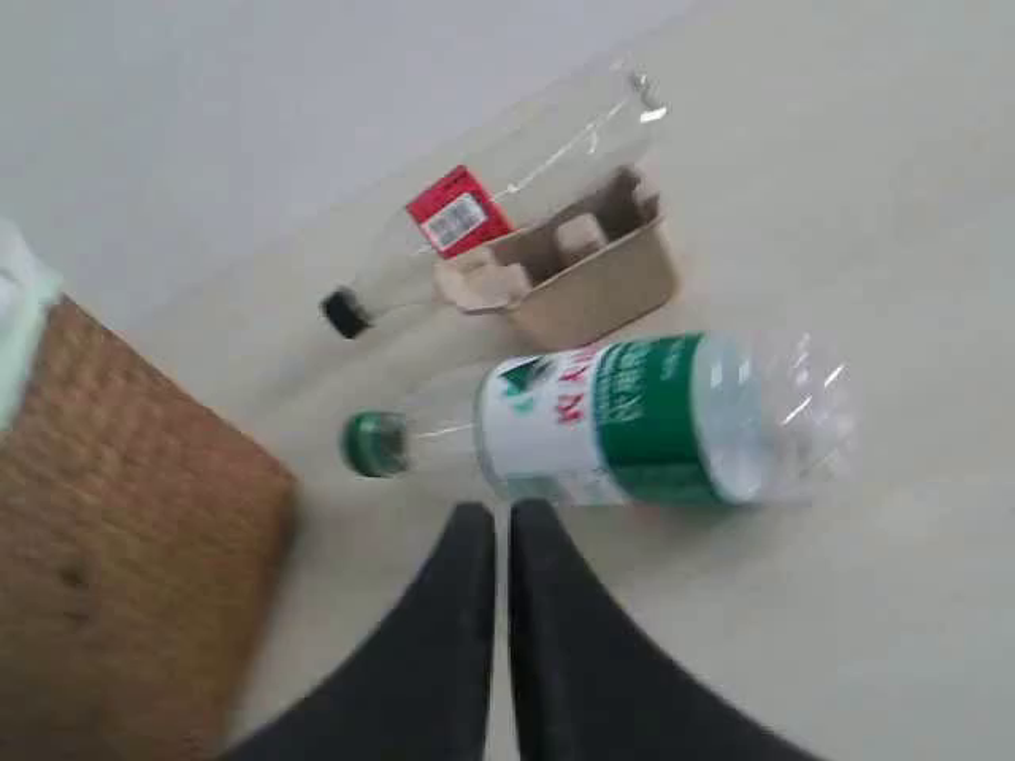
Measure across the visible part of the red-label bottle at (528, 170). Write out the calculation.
Actual size: about 26.9 cm
Edges: (326, 312), (648, 87)
Size in the image = sqrt((648 - 326)^2 + (312 - 87)^2) = 393 px
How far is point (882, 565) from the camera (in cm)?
25.3
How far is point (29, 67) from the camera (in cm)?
61.7
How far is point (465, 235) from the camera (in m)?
0.464
